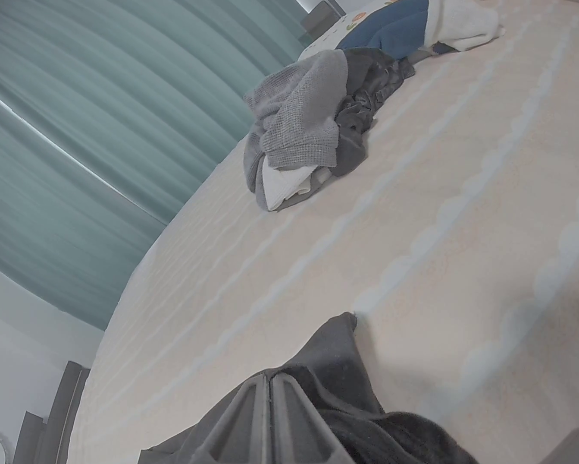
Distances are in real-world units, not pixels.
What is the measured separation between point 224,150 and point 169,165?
15.10 inches

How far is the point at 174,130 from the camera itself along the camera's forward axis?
125.9 centimetres

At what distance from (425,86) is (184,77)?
1.394 metres

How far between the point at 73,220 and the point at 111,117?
0.864 meters

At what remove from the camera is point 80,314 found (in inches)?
64.06

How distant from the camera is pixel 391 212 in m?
0.177

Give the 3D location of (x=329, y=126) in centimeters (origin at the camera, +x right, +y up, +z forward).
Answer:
(4.6, 11.7, 24.0)

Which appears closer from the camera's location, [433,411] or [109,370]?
[433,411]

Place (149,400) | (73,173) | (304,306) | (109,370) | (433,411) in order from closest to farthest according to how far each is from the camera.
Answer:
(433,411)
(304,306)
(149,400)
(109,370)
(73,173)

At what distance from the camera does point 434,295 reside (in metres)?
0.116

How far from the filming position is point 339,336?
0.391ft

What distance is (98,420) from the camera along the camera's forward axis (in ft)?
1.030

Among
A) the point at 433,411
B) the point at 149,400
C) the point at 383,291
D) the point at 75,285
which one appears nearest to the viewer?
the point at 433,411

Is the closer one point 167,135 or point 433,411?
point 433,411

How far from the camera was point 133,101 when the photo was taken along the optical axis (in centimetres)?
109.1

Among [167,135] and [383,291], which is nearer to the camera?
[383,291]

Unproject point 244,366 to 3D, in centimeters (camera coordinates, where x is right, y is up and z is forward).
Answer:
(-3.8, -11.9, 17.4)

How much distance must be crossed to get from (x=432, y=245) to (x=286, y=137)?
174mm

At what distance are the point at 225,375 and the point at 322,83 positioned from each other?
34.1 cm

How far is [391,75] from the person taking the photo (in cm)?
30.4

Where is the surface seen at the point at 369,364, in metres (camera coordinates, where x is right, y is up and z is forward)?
(0.049, -0.076, 0.115)

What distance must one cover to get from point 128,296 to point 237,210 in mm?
890

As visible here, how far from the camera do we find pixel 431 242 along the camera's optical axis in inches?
5.43
